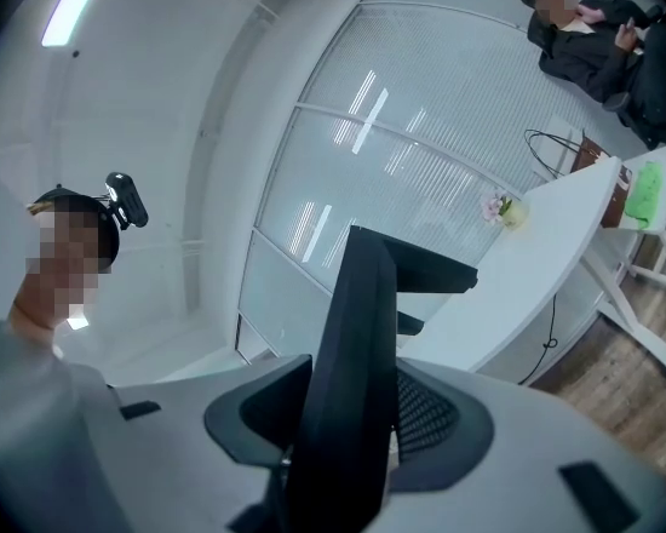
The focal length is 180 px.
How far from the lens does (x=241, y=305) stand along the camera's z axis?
1957 mm

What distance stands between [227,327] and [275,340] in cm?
106.4

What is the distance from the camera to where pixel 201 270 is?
7.827 feet

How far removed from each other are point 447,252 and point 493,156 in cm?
52.8

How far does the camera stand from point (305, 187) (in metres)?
1.205

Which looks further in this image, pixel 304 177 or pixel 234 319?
pixel 234 319

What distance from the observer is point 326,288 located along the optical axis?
1.252m

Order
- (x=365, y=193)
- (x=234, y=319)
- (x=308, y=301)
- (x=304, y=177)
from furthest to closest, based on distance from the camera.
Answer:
1. (x=234, y=319)
2. (x=308, y=301)
3. (x=304, y=177)
4. (x=365, y=193)

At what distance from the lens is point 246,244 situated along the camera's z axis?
1.628m

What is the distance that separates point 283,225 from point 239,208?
61.2cm

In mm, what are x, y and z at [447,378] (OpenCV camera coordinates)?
(53, 52, 68)

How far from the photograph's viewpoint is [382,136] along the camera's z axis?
2.887ft

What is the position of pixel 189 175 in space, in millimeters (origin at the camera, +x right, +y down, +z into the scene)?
(-1573, -993, 1616)

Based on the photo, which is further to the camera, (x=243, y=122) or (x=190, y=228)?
(x=190, y=228)

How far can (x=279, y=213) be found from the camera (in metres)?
1.378

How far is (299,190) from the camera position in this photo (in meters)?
1.239

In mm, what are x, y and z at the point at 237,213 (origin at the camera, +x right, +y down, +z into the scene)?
(-911, -503, 1628)

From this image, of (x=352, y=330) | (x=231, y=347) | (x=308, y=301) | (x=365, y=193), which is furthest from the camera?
(x=231, y=347)

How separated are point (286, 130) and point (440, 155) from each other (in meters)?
1.081

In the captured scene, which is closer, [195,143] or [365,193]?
[365,193]

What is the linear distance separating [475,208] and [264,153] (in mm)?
1512

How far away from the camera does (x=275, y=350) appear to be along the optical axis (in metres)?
1.769

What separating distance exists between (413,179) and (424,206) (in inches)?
5.98
